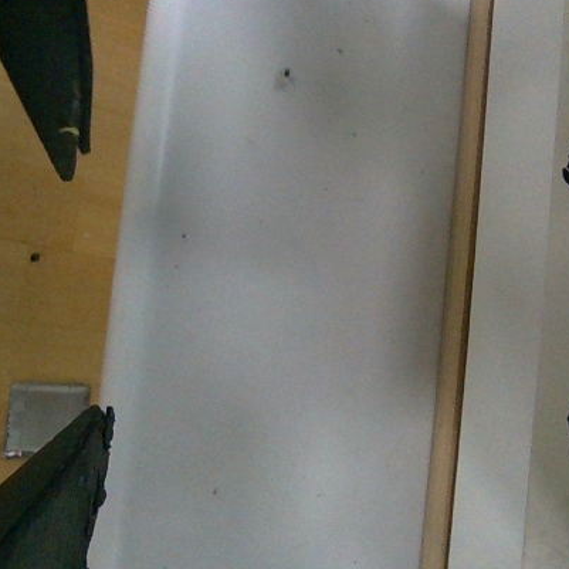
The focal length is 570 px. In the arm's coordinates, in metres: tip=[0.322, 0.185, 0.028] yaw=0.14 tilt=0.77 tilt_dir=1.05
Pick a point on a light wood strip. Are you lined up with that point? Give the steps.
Light wood strip: at (456, 288)
Spot straight below the gripper: (109, 353)
Gap right in the image ≈ 0.182 m
Gap up in the image ≈ 0.031 m
Image right, in the arm's axes = (cos(yaw), sin(yaw)) = (cos(0.14), sin(0.14)) = (0.990, 0.140)
Image up, in the arm's axes = (-sin(yaw), cos(yaw)) = (-0.140, 0.990)
Move = gap right × image right + gap up × image up = 0.182 × (0.990, 0.140) + 0.031 × (-0.140, 0.990) = (0.176, 0.056) m
Target = tip + move = (0.322, 0.185) + (0.176, 0.056) = (0.498, 0.241) m
Distance to move = √(0.176² + 0.056²) = 0.185 m
Lined up (within 0.02 m)? 0.185 ≥ 0.02, so no
